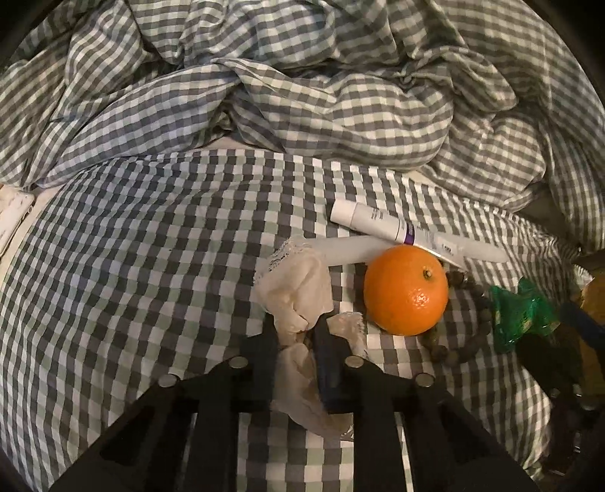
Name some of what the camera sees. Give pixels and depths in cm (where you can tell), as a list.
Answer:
- checked bed sheet [151,265]: 14.0 cm
- long white stick [477,250]: 17.9 cm
- bead bracelet [458,352]
- cream lace cloth [299,284]
- white tube [386,223]: 15.7 cm

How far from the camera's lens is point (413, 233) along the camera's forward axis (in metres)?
0.155

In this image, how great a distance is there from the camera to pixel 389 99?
18.1 centimetres

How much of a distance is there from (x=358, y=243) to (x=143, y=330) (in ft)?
0.508

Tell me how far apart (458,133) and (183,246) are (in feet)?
1.028

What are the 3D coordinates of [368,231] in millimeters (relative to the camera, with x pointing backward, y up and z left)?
(-163, 20, -54)

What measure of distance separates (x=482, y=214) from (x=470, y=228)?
4.4cm

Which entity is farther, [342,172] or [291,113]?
[342,172]

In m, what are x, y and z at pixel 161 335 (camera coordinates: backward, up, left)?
(-0.114, -0.044, 0.076)

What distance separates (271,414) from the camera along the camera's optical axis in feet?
0.316

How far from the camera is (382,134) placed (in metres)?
0.194

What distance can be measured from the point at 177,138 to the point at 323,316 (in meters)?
0.224

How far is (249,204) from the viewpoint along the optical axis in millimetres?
175

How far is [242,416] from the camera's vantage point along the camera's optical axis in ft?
0.307

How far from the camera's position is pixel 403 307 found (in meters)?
0.112

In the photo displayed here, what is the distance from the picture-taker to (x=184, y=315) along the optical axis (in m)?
0.124

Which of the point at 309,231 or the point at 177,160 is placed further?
the point at 177,160

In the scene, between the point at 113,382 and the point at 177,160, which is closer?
the point at 113,382
